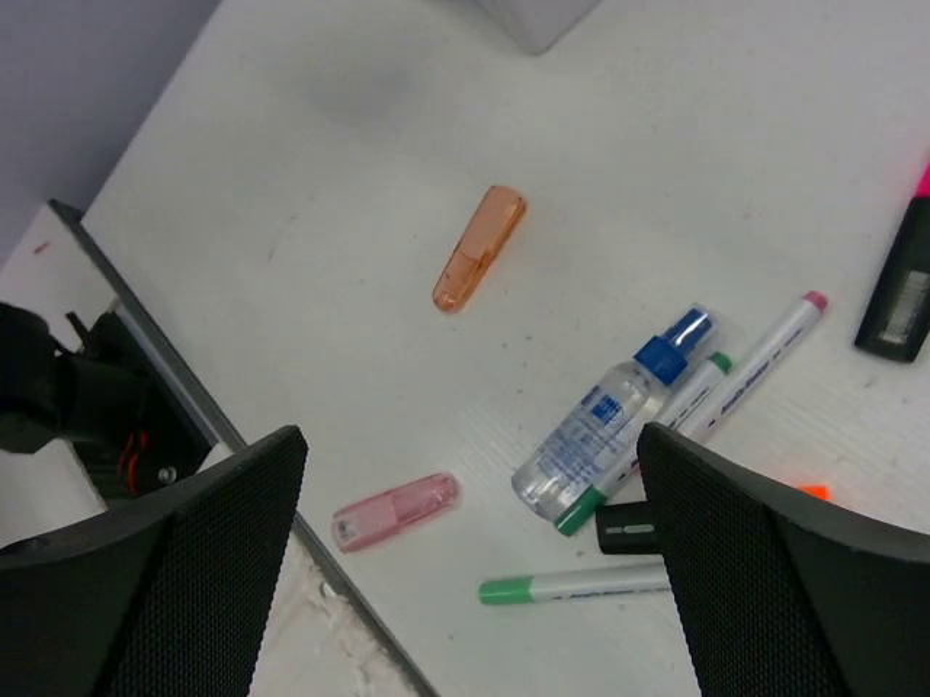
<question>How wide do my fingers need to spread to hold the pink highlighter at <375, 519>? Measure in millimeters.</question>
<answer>24 mm</answer>
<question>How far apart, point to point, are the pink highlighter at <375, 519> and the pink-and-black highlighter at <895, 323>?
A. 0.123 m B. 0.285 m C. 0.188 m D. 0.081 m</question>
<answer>B</answer>
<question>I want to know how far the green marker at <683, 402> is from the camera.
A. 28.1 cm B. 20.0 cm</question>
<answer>A</answer>
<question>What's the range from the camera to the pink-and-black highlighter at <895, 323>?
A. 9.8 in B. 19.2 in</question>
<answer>A</answer>
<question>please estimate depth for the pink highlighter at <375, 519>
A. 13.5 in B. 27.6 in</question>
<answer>A</answer>
